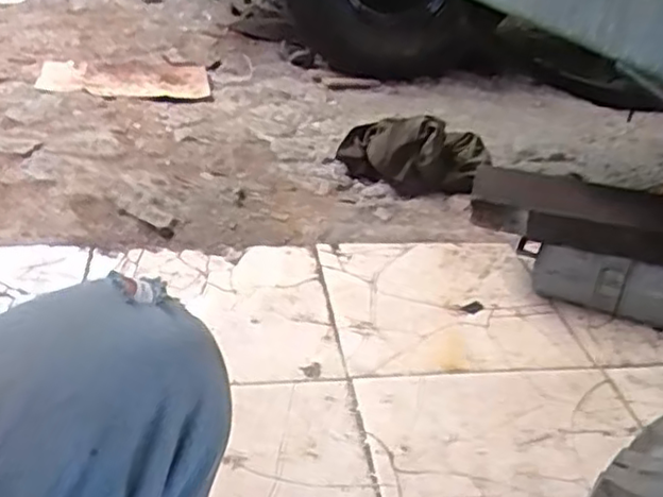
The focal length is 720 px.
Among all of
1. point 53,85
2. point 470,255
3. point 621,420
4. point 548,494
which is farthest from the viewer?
point 53,85

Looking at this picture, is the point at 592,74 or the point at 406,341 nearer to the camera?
the point at 406,341

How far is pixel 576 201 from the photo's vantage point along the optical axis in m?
1.185

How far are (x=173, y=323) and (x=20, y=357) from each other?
0.222 ft

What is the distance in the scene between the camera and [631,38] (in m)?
0.843

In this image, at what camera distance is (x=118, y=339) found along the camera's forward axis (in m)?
0.333

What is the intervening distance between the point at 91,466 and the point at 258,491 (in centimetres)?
58.1

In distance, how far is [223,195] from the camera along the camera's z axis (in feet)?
4.943

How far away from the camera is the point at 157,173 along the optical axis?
5.188 ft

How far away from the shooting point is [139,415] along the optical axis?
32.0 cm

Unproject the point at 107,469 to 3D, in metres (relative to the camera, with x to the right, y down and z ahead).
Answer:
(-0.095, 0.094, 0.311)

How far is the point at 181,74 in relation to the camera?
2204mm

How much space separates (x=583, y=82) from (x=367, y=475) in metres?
1.002

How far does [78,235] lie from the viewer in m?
1.354

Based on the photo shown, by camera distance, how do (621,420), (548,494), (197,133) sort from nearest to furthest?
(548,494) → (621,420) → (197,133)

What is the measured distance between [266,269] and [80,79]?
1.153 m

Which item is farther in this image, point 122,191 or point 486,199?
point 122,191

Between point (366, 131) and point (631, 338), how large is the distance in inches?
30.56

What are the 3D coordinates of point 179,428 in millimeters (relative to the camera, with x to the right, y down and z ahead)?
(-70, 83, 335)

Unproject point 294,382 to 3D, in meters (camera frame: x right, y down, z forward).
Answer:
(-0.052, 0.193, 1.033)

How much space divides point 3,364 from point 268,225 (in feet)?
3.613

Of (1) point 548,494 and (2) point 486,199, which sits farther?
(2) point 486,199

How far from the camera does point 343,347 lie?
1111 mm
